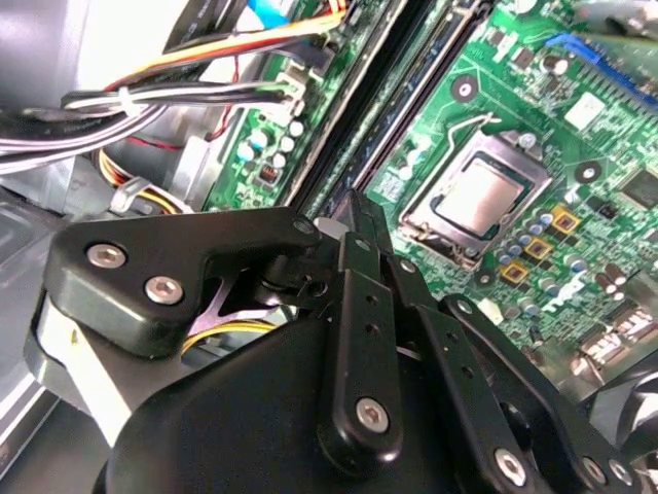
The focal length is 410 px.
Query: nearer the camera? point column 501, row 75 or point column 570, row 336
Result: point column 501, row 75
Query: nearer the camera? point column 473, row 124 or point column 549, row 423
Result: point column 549, row 423
Query: Camera-to-point column 622, row 422 range, in inches?
Result: 7.7 in
